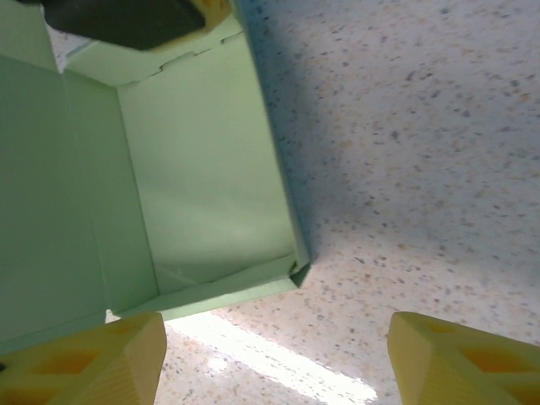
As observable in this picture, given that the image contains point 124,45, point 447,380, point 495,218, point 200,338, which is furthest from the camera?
point 200,338

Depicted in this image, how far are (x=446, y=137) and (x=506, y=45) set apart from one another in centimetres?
5.1

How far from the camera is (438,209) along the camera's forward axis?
0.543 ft

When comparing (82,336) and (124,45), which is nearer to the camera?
(82,336)

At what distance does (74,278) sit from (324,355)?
13.9 centimetres

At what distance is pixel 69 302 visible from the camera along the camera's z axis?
0.540 ft

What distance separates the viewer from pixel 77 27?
121 millimetres

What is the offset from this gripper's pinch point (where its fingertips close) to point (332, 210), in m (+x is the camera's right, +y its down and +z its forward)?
(0.032, -0.032, 0.088)

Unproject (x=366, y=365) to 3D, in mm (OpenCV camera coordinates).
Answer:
(50, 84, 172)

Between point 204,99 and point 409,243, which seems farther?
point 204,99

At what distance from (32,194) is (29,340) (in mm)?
68

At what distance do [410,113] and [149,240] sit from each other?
17.5cm

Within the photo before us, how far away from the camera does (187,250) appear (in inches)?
8.21

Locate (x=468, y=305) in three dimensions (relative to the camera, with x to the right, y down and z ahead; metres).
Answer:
(0.096, 0.049, 0.160)

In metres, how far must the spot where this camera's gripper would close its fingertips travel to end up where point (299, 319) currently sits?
0.096

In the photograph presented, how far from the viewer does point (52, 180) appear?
0.172m

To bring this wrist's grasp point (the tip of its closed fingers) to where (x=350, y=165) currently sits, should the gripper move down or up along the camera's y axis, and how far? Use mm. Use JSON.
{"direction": "up", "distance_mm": 56}

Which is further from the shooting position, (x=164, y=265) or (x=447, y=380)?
(x=164, y=265)

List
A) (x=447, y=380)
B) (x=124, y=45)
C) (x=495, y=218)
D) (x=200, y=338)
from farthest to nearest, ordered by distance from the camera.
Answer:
(x=200, y=338), (x=495, y=218), (x=124, y=45), (x=447, y=380)

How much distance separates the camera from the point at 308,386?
0.592 feet

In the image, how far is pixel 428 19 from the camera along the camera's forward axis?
0.170 m

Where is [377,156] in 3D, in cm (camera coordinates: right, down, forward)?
(5.6, -2.6, 17.5)

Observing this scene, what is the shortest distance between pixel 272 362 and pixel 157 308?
2.81 inches

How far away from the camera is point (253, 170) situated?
7.69 inches

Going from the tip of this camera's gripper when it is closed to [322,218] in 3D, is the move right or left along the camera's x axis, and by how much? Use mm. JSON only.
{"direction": "right", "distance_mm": 27}

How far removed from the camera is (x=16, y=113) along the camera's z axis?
162mm

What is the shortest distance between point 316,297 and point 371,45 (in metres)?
0.141
